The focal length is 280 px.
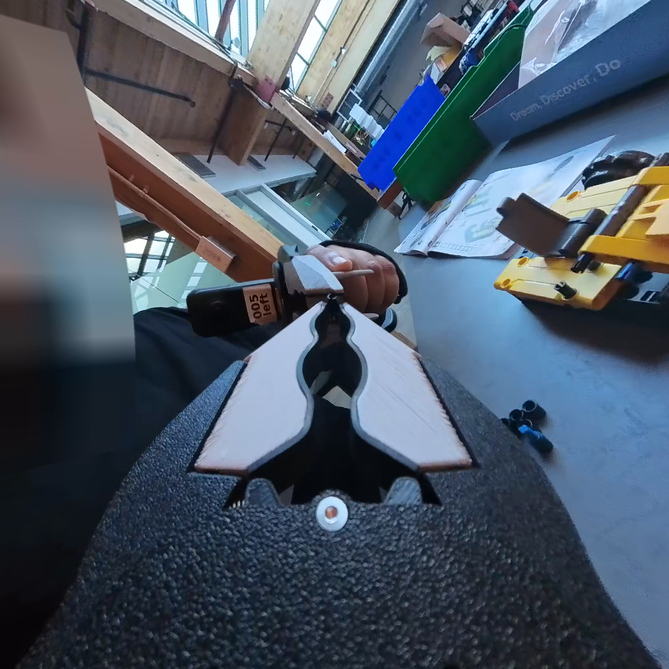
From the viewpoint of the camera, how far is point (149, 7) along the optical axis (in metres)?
2.596

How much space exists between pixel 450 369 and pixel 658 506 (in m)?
0.137

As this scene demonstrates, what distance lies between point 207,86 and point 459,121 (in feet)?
16.682

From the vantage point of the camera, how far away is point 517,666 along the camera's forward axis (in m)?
0.036

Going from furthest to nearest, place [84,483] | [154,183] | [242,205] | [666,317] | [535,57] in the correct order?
[242,205] → [154,183] → [535,57] → [84,483] → [666,317]

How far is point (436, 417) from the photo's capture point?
76mm

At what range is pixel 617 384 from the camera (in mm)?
127

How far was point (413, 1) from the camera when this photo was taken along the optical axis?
4839 mm

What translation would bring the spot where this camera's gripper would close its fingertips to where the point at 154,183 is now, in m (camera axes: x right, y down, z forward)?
(-0.581, -0.474, 0.754)

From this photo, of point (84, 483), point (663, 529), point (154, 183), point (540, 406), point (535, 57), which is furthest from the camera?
point (154, 183)

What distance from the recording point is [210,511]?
55 mm

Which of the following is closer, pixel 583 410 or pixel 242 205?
pixel 583 410

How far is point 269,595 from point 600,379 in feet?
0.543

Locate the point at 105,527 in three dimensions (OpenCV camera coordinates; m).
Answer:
(-0.044, 0.037, 0.054)

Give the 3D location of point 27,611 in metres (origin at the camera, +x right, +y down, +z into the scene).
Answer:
(-0.206, 0.186, 0.188)

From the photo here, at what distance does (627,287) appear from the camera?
124 mm

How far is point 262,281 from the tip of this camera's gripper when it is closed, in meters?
0.165

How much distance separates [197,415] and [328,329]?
0.149m

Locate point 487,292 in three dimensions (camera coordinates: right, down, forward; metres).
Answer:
(0.136, -0.038, 0.249)

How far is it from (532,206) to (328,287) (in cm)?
12.9

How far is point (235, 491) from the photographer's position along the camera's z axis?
0.195 ft

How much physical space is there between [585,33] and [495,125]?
0.356ft

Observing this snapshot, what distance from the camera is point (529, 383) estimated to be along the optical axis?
16.2 centimetres

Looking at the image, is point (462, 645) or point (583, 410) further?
point (583, 410)

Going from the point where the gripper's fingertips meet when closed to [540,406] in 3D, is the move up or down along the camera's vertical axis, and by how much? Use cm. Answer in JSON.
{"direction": "down", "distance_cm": 5.1}

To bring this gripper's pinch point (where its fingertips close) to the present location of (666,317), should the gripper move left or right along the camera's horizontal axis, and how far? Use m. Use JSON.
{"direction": "right", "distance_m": 0.137}

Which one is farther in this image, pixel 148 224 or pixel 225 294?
pixel 148 224
